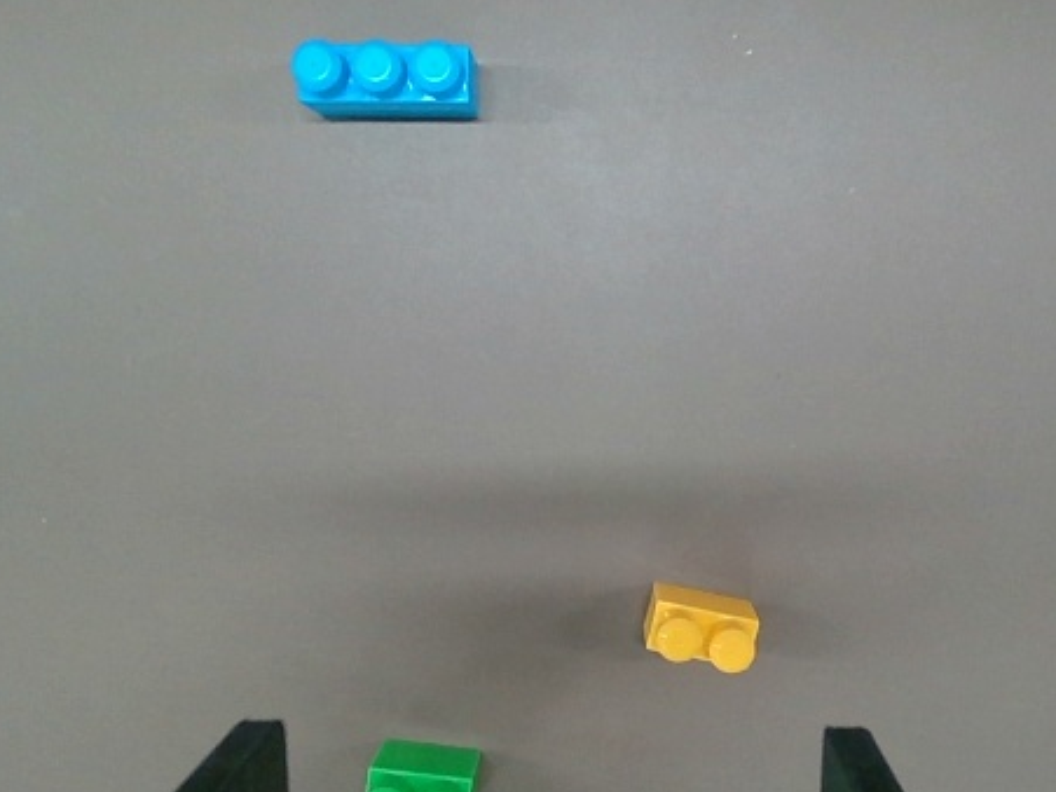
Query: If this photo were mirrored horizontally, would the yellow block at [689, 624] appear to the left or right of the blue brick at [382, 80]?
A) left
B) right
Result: A)
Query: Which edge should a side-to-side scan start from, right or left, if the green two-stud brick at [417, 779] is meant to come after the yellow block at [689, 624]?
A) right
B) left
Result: A)
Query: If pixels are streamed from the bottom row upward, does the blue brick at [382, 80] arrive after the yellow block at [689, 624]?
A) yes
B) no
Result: A)
